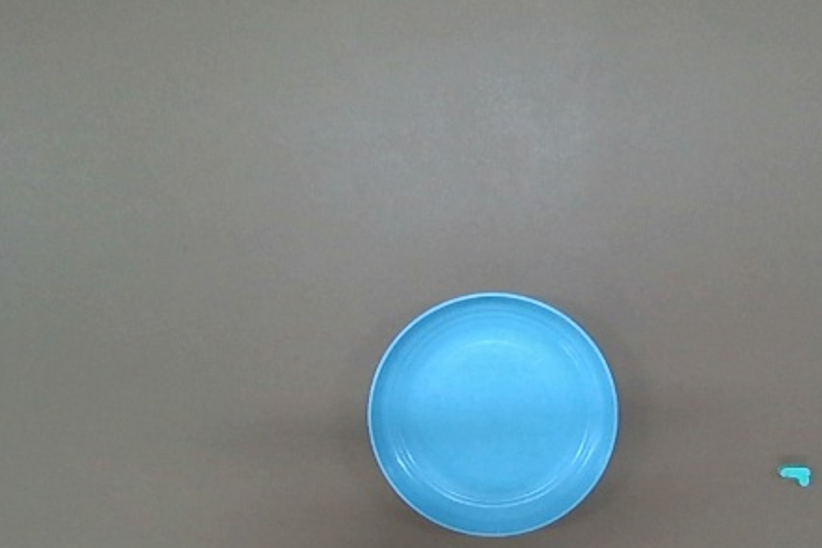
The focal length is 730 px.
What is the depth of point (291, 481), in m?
0.601
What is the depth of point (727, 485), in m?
0.613
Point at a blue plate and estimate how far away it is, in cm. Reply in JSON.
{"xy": [494, 394], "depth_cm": 58.8}
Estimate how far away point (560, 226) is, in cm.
57.1
